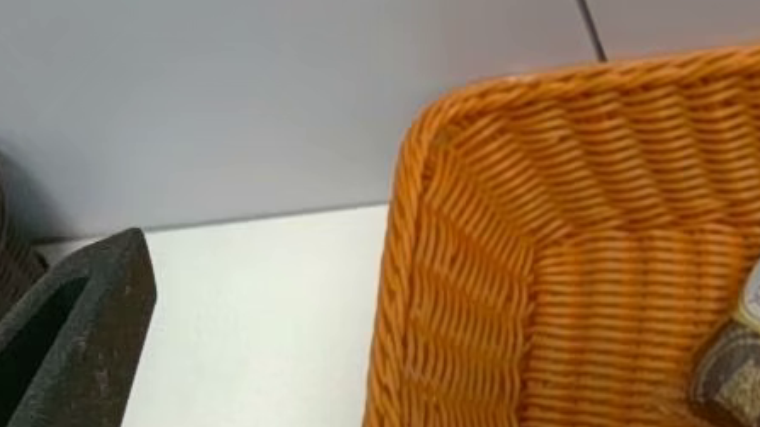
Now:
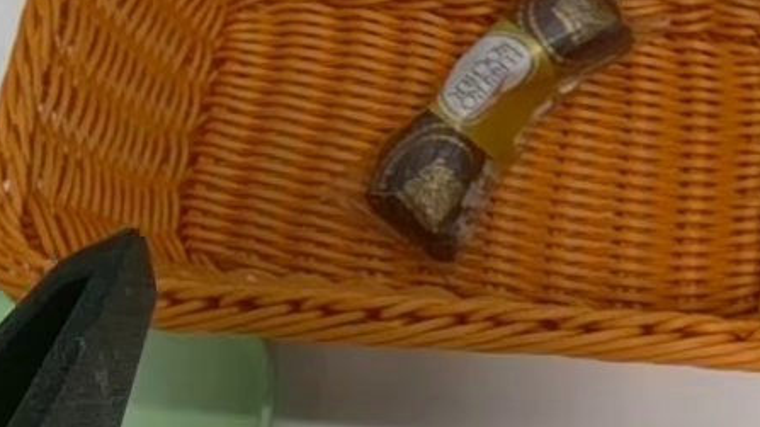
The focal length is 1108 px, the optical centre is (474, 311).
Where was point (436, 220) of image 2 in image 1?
[754, 416]
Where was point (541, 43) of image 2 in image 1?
out of view
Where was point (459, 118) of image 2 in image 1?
out of view
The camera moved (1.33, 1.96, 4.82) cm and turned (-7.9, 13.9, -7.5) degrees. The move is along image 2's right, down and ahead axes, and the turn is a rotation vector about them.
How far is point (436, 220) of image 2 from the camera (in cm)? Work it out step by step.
Same point in image 1: (754, 416)
Lens distortion: small
Corrected for the turn = (754, 416) rotated by (7.9, -13.9, 7.5) degrees = (474, 279)
Parallax in y = 279 − 220 = 59 px
Pixels from centre = 279 − 311 = -32 px
Depth = (focal length × move down − pixels from centre × move ahead) / parallax = (1108 × 1.96 − (-32) × 4.82) / 59 = (2171.68 − (-154.24)) / 59 = 2325.92 / 59 = 39.4 cm
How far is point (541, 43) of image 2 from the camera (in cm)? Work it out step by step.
Same point in image 1: out of view, so can't triangulate
Depth by eye ≈ 38.8 cm
